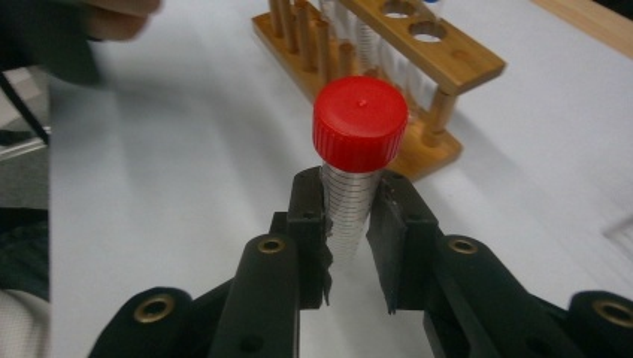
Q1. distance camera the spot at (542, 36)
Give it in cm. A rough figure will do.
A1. 32

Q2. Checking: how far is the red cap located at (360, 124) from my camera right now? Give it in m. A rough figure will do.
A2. 0.06

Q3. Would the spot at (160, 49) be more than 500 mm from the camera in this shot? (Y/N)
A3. N.

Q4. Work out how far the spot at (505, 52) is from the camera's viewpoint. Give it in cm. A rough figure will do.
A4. 31

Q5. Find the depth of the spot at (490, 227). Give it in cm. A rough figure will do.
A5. 21

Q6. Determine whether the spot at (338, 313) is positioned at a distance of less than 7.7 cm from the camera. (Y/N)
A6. N.

